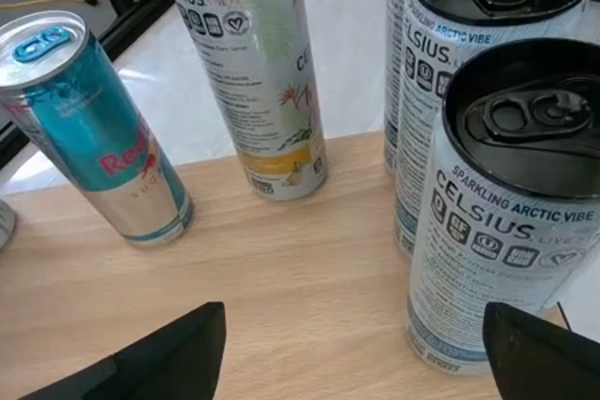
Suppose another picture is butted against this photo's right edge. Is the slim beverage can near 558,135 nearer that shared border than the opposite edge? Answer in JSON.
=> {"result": "yes"}
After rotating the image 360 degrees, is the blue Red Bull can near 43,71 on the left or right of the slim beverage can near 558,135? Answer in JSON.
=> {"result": "left"}
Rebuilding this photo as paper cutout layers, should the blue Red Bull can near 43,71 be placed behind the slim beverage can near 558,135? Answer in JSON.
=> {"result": "yes"}
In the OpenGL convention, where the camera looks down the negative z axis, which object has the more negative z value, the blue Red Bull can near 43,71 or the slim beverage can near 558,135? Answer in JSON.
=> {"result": "the blue Red Bull can"}
